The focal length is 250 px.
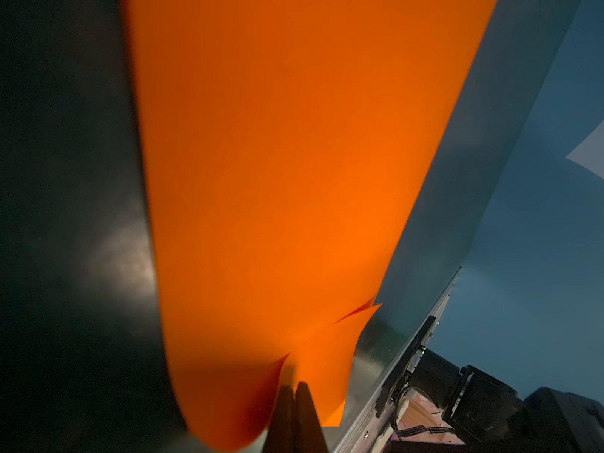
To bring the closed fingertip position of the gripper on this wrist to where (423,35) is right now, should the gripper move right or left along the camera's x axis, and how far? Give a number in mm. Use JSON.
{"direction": "right", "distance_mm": 32}

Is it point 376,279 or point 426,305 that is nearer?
point 376,279

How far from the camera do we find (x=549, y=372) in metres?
0.512

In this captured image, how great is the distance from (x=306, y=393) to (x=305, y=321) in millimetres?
23

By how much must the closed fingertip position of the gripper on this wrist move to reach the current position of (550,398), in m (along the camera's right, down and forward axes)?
(0.140, 0.031, 0.047)

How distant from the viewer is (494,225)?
1.685 feet

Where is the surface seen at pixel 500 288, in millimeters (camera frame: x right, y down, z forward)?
(411, 122, 532)

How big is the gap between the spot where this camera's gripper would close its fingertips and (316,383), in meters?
0.024

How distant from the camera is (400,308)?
0.671 ft

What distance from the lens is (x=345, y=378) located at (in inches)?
5.68

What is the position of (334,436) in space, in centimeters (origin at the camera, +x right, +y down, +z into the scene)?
(2.6, 15.6, 19.3)

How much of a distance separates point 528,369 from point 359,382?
1.890 feet

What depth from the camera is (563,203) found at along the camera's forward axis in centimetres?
45.0

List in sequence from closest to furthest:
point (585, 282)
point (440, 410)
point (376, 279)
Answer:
point (376, 279) → point (440, 410) → point (585, 282)

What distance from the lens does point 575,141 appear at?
16.81 inches

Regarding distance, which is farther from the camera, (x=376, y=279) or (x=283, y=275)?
(x=376, y=279)

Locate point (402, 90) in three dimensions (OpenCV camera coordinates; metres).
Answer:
(0.025, -0.031, 0.066)

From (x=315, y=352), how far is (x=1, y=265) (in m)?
0.092

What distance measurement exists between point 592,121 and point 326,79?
1.913ft

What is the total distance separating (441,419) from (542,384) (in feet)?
1.101

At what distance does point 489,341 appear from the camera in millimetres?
566

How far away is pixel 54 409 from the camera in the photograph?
0.034m

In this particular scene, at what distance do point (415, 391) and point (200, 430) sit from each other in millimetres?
420

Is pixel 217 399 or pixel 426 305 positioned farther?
pixel 426 305

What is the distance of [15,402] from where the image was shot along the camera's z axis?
0.030 metres

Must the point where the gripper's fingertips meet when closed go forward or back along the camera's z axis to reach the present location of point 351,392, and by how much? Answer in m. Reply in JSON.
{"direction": "forward", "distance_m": 0.092}

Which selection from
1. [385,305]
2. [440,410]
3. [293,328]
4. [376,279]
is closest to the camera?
[293,328]
